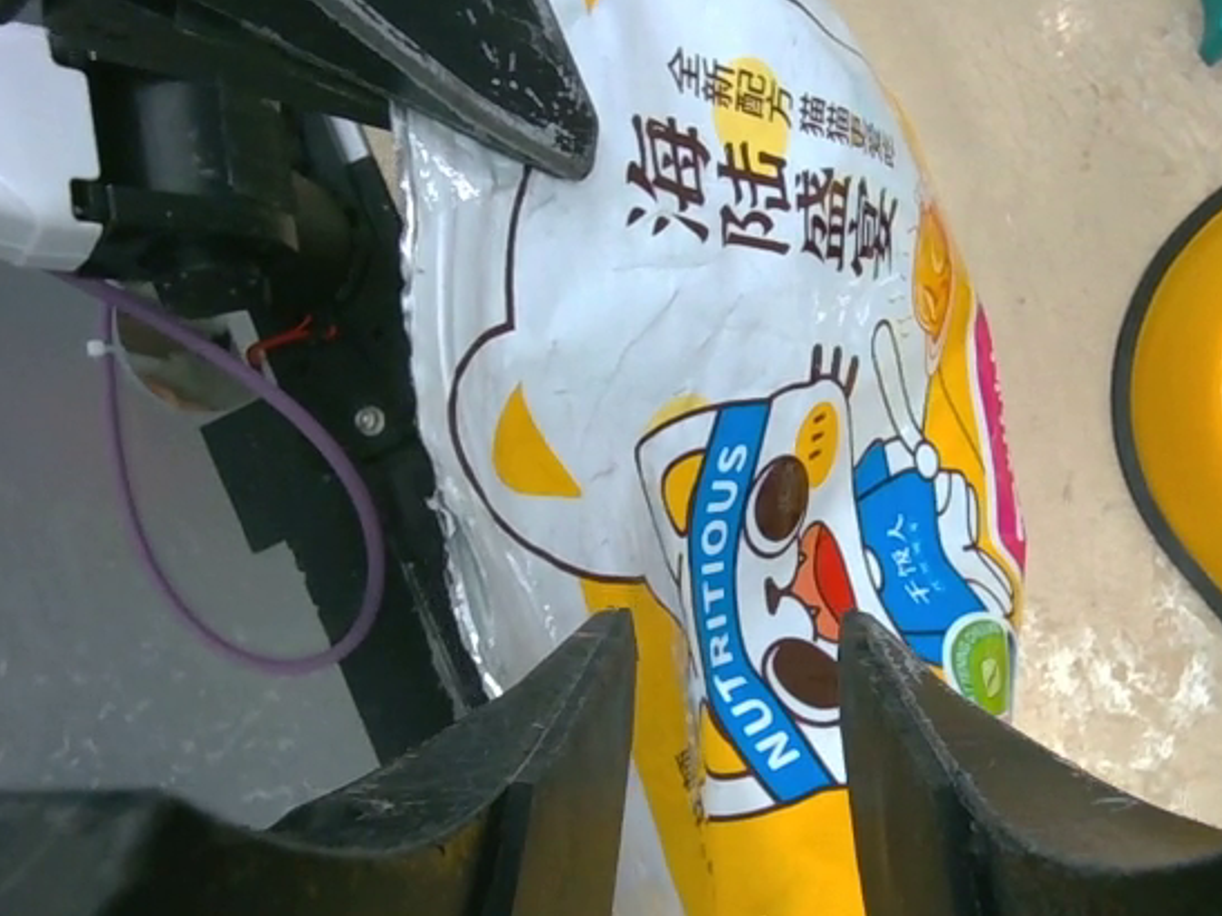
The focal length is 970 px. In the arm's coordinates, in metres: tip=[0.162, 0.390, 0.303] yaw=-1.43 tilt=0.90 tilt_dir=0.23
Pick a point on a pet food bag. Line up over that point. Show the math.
Pet food bag: at (707, 389)
Going straight down, the gripper lands at: (765, 657)
Gap right in the image ~ -0.010 m
Gap up in the image ~ 0.056 m
Image right, in the arm's axes = (cos(yaw), sin(yaw)) = (cos(-1.43), sin(-1.43)) = (0.140, -0.990)
Image up, in the arm's axes = (-sin(yaw), cos(yaw)) = (0.990, 0.140)
Move = gap right * image right + gap up * image up = -0.010 * (0.140, -0.990) + 0.056 * (0.990, 0.140) = (0.054, 0.018) m
Goal = tip + move = (0.162, 0.390) + (0.054, 0.018) = (0.216, 0.408) m
Length of the move = sqrt(0.054**2 + 0.018**2) = 0.057 m
Lined up before the move (within 0.02 m)? 0.057 >= 0.02, so no
